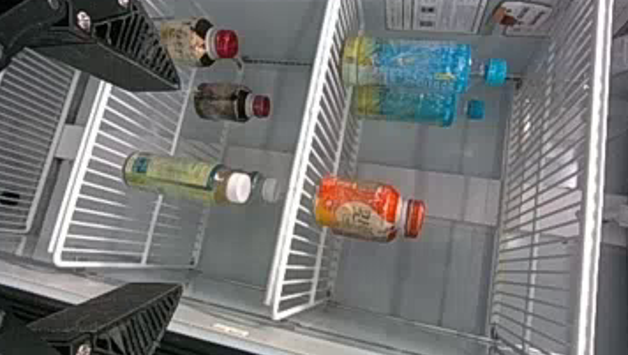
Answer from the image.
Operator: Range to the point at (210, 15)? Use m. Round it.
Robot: 0.69m.
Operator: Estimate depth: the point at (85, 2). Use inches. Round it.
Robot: 4in.
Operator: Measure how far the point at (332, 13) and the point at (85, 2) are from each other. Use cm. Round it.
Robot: 37cm.
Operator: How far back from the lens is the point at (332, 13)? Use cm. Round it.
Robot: 44cm.
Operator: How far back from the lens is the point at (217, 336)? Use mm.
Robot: 343mm.
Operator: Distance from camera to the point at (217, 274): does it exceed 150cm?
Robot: No.
